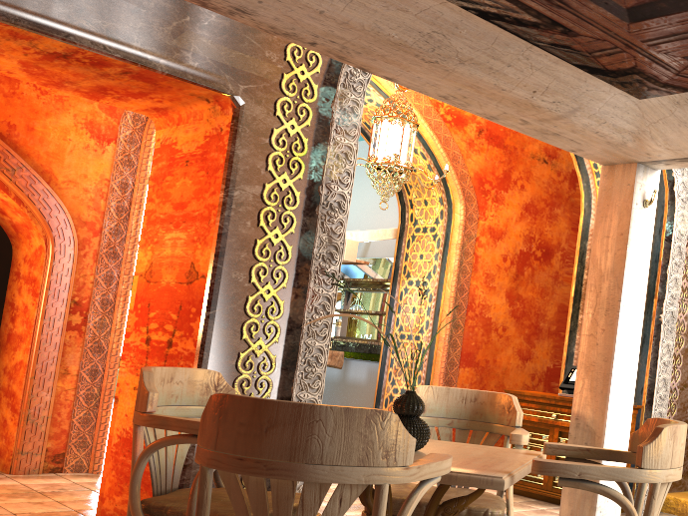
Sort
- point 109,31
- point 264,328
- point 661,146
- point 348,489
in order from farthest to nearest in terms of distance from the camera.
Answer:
point 264,328 > point 109,31 > point 661,146 > point 348,489

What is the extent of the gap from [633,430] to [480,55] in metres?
5.48

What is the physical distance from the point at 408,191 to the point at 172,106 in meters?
5.56

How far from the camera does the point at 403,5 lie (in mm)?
3087

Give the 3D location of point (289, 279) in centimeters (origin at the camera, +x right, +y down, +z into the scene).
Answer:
(-31, 14, 568)

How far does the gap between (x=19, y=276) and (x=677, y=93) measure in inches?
260

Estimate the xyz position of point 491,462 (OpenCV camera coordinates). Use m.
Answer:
(0.56, 0.79, 3.23)

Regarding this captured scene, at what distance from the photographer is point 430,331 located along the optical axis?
10.6 metres

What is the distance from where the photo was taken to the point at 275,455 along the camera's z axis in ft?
8.15

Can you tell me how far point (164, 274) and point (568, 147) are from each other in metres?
2.84

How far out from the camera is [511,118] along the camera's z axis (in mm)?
3955

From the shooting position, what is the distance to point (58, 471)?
8184mm

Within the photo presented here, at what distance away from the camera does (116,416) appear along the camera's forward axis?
20.3 ft

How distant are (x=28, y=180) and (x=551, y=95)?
554 cm

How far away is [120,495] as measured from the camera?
19.5 ft

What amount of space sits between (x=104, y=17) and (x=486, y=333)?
6.81 meters

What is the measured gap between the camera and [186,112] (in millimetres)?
5995

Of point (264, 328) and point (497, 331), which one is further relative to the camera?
point (497, 331)

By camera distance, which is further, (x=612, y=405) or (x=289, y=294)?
(x=289, y=294)

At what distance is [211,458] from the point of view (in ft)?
8.56

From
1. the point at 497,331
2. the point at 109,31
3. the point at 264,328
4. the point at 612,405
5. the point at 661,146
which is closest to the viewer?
the point at 661,146

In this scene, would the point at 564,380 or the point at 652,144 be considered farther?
the point at 564,380

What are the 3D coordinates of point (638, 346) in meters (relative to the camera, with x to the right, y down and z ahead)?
(1.55, 0.47, 4.34)
